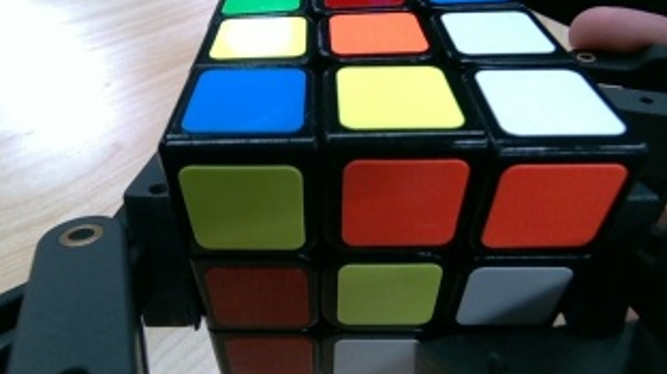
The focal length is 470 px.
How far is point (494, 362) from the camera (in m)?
0.064
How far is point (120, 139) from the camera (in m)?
0.293
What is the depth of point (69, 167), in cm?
27.2
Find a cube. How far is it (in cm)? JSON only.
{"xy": [398, 172], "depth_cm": 5.8}
